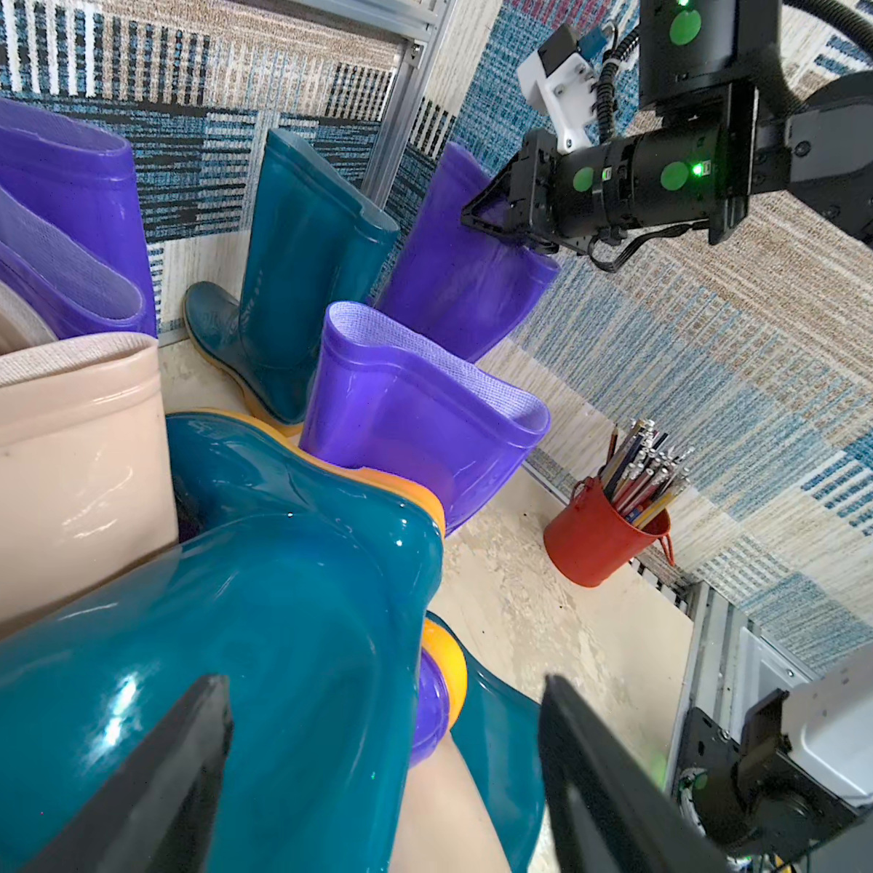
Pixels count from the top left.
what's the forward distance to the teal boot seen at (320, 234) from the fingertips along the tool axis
About 43.7 cm along the axis.

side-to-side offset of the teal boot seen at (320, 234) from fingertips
That's 6.4 cm to the left.

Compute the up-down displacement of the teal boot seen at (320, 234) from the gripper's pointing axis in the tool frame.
Nudge it 2.8 cm up.

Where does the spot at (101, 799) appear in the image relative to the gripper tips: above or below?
The spot at (101, 799) appears below the gripper tips in the image.

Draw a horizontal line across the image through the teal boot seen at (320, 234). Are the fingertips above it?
No.

